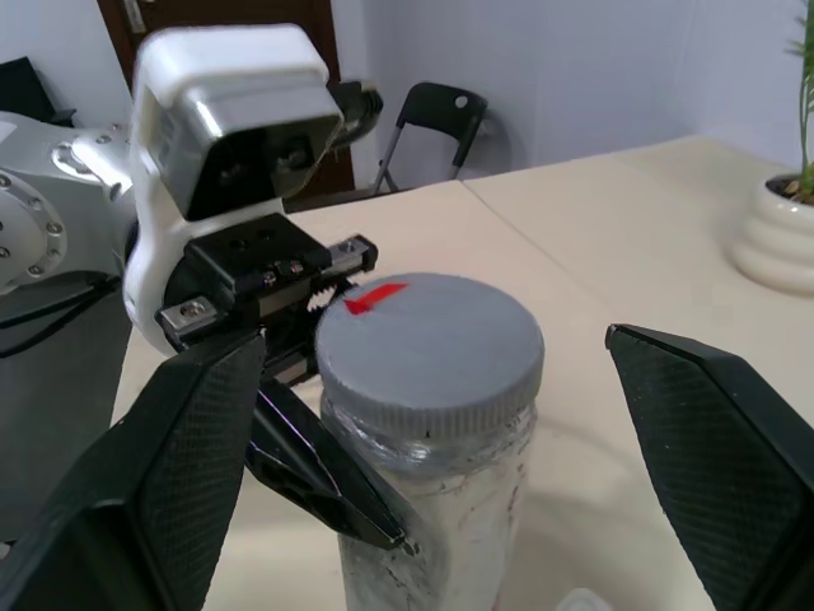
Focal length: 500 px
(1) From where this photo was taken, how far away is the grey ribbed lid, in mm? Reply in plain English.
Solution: Measured from the camera, the grey ribbed lid is 102 mm away.
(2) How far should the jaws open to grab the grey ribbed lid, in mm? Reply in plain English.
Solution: To fit around the grey ribbed lid, the fingers should spread 47 mm.
